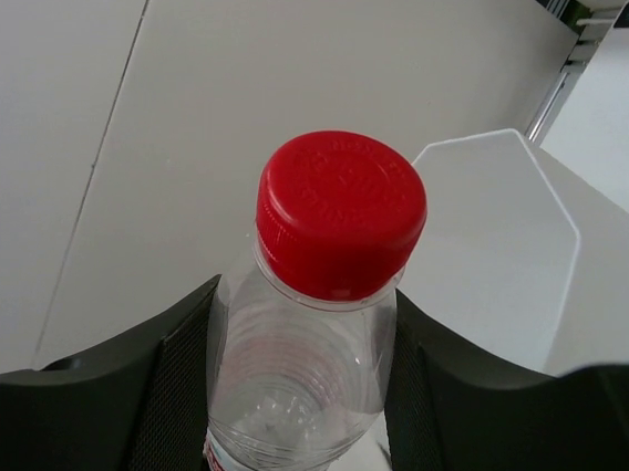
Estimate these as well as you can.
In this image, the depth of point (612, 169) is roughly 496 millimeters.
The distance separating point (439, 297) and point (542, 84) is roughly 467 millimeters.
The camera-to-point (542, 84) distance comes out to 672 millimeters.
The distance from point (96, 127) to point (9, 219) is 161 millimeters.
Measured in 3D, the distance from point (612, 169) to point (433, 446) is 548 millimeters.
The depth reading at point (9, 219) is 539 millimeters.
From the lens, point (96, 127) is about 527 millimeters away.
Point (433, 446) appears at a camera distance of 71 millimeters.
